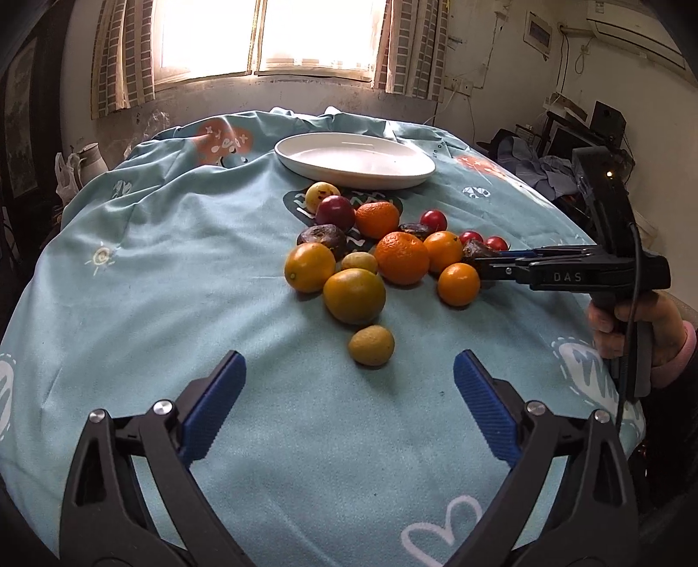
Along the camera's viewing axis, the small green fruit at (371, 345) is fifteen centimetres out.
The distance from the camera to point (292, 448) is twelve centimetres.
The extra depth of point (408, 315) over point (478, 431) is seven centimetres.
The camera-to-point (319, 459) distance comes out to eleven centimetres.
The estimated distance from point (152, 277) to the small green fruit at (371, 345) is nineteen centimetres.
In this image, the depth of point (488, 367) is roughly seventeen centimetres.
